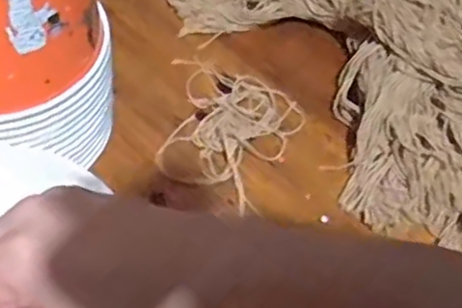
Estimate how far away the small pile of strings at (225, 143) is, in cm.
53.5
